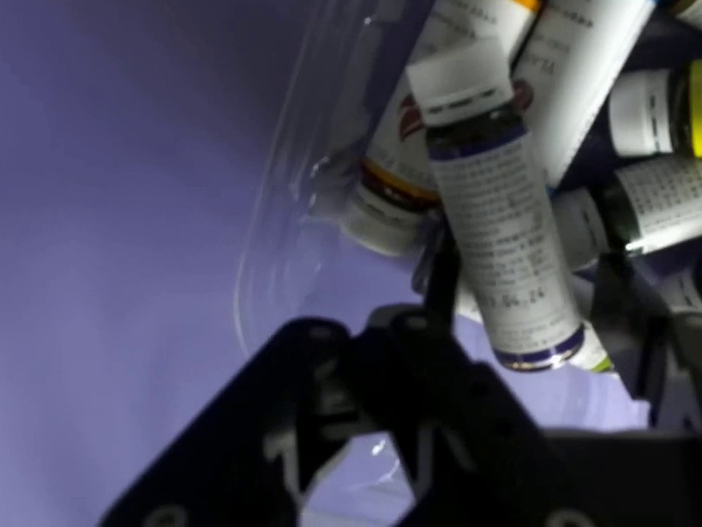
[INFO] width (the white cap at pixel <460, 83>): 1.5 cm
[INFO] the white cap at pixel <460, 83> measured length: 2.1 cm
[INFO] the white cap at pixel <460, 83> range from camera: 13.3 cm
